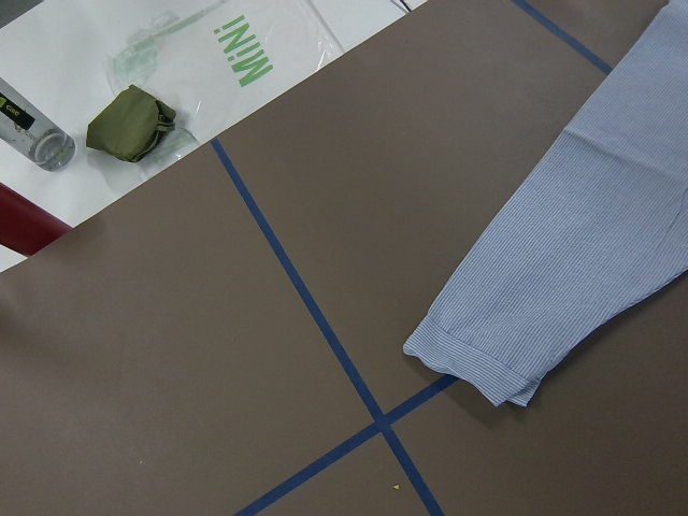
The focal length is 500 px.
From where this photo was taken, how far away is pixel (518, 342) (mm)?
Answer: Approximately 433 mm
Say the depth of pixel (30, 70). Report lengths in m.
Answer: Approximately 0.919 m
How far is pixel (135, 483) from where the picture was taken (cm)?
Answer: Approximately 46.9 cm
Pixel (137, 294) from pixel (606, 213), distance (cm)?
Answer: Approximately 48.9 cm
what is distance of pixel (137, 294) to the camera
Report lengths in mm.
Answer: Approximately 553 mm
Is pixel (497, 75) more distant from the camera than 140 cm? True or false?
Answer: False
